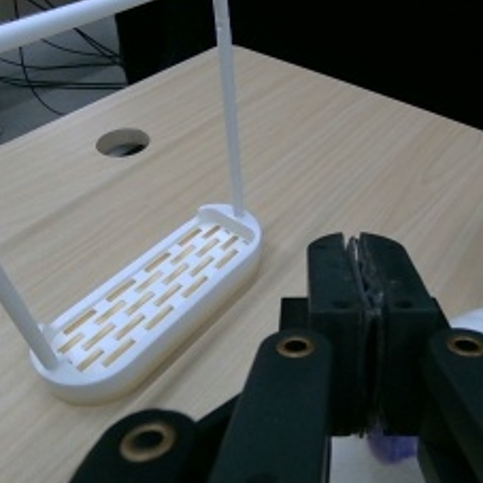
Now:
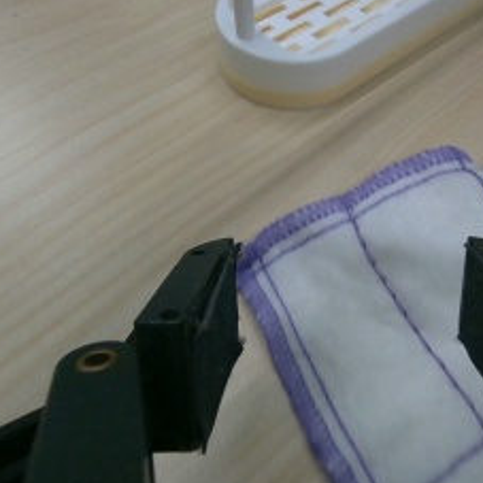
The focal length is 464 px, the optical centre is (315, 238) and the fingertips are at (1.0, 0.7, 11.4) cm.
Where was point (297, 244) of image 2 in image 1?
out of view
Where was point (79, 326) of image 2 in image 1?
out of view
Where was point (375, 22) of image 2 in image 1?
[167, 318]
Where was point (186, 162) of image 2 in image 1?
[5, 477]
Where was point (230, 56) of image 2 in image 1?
[43, 378]
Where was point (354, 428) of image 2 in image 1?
out of view
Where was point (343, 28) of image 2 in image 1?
[140, 325]
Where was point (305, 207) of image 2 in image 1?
out of view
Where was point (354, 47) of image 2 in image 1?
[148, 348]
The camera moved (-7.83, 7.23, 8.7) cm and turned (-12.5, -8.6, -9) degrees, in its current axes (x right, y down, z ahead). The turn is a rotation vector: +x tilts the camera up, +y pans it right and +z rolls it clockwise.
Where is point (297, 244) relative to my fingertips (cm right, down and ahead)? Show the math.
Same point in image 1: out of view, so can't triangulate
Depth ≈ 16.3 cm
Right of the camera = (x - centre x) × depth / focal length = (297 - 315) × 16.3 / 464 = -0.6 cm
Down from the camera = (y - centre y) × depth / focal length = (244 - 238) × 16.3 / 464 = 0.2 cm
Offset = (right, down, depth) - fingertips = (-0.6, 0.2, 16.3) - (1.0, 0.7, 11.4) = (-1.6, -0.5, 4.9) cm
Would the fingertips close on that exact spot? no
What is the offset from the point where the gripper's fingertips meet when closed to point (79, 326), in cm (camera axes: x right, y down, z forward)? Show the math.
Same point in image 1: out of view, so can't triangulate
Depth ≈ 14.4 cm
Right of the camera = (x - centre x) × depth / focal length = (79 - 315) × 14.4 / 464 = -7.3 cm
Down from the camera = (y - centre y) × depth / focal length = (326 - 238) × 14.4 / 464 = 2.7 cm
Offset = (right, down, depth) - fingertips = (-7.3, 2.7, 14.4) - (1.0, 0.7, 11.4) = (-8.3, 2.0, 3.0) cm
Would the fingertips close on that exact spot? no
